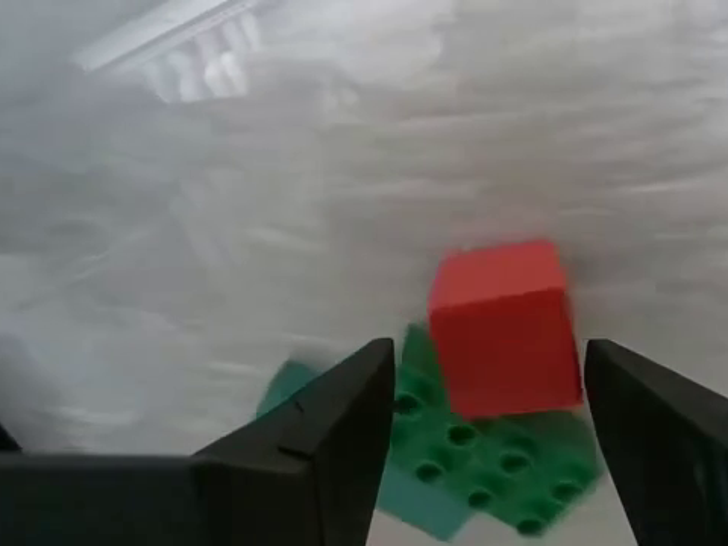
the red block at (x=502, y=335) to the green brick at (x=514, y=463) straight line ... 0.05m
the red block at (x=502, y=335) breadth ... 0.03m
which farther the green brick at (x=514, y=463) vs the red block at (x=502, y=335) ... The green brick
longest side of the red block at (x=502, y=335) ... 0.04m
